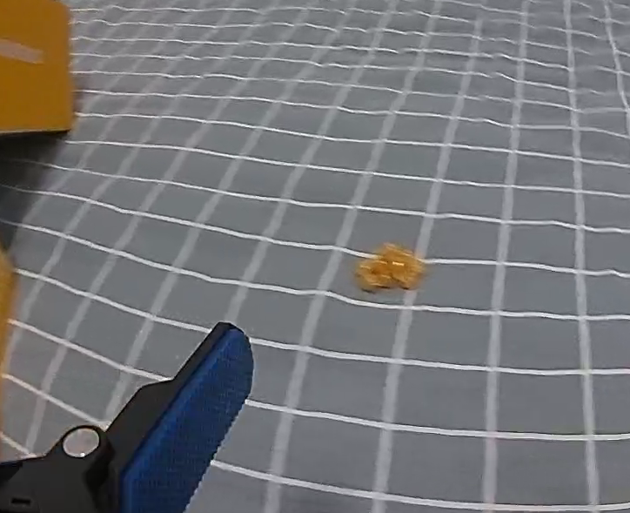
**Question:** Does the spot at pixel (x=361, y=455) appear closer to the camera than the spot at pixel (x=431, y=110) in this picture? (yes/no)
**Answer:** yes

**Question:** Compute the norm of the vector from the spot at pixel (x=361, y=455) to the spot at pixel (x=476, y=482). I need it in m.
**Answer:** 0.055 m

**Question:** Quick one: how much further out is the spot at pixel (x=472, y=165) than the spot at pixel (x=71, y=395)? I need it in m.
**Answer:** I'd say 0.088 m.

**Question:** Based on this photo, what's the distance between the spot at pixel (x=593, y=500) and the spot at pixel (x=431, y=110)? I need it in m.
**Answer:** Approximately 0.325 m.

**Question:** Looking at this photo, is the spot at pixel (x=593, y=500) or the spot at pixel (x=374, y=17) farther from where the picture was taken?
**Answer:** The farther one is the spot at pixel (x=374, y=17).

**Question:** Depth reading at the spot at pixel (x=476, y=482)? I need it in m.
**Answer:** Approximately 0.230 m.

